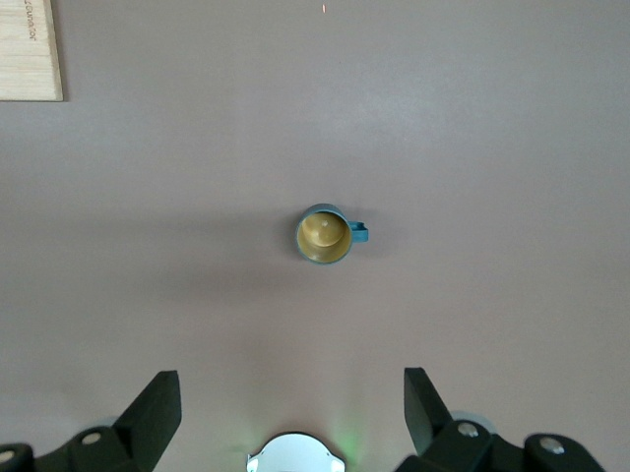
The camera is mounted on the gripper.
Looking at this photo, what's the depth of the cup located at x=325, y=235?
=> ~25.1 in.
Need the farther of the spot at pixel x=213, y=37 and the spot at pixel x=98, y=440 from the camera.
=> The spot at pixel x=213, y=37.
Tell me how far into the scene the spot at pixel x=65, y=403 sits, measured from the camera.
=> ~28.6 in.
